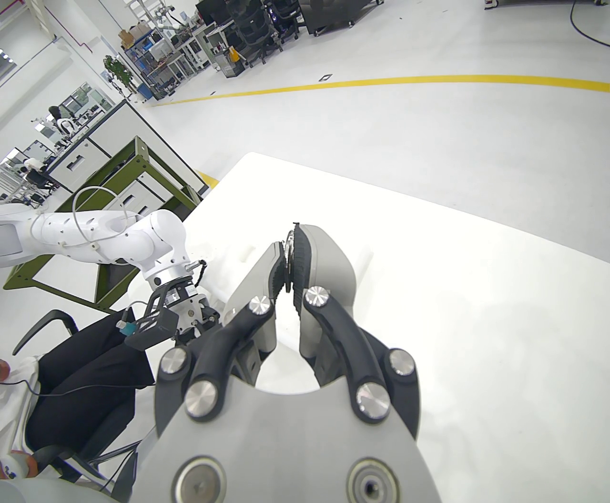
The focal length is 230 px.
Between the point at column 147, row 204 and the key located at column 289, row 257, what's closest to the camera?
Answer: the key located at column 289, row 257
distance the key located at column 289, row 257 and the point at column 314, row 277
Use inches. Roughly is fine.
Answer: around 1in
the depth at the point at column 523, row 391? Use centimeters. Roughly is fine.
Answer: around 22cm
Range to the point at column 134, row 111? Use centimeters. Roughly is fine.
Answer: around 151cm
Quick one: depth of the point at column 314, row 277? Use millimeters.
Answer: around 96mm
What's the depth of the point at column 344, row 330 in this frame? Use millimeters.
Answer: around 76mm
